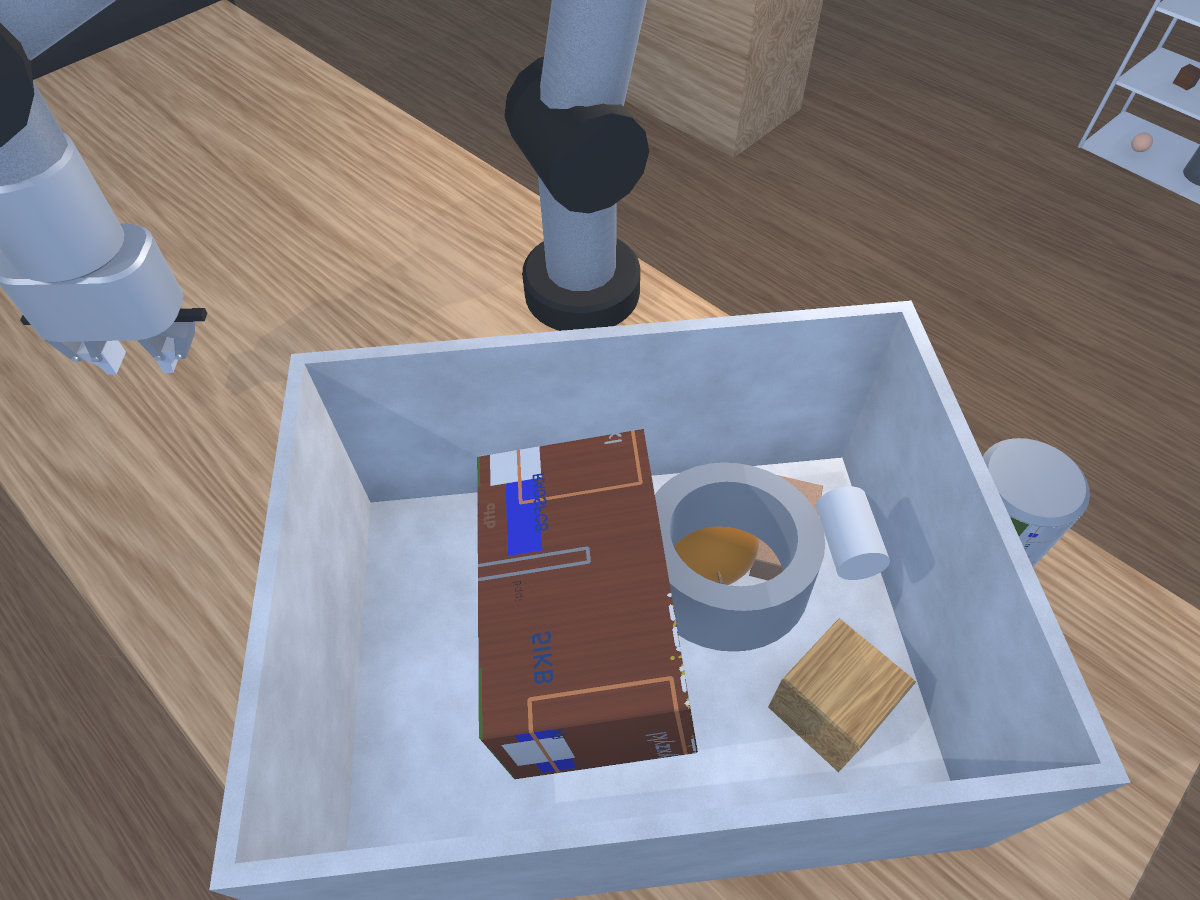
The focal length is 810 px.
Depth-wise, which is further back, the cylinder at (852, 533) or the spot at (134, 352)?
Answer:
spot at (134, 352)
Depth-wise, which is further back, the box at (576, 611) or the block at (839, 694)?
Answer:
block
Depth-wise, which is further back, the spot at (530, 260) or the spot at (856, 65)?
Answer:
spot at (856, 65)
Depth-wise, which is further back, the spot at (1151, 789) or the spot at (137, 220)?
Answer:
spot at (137, 220)
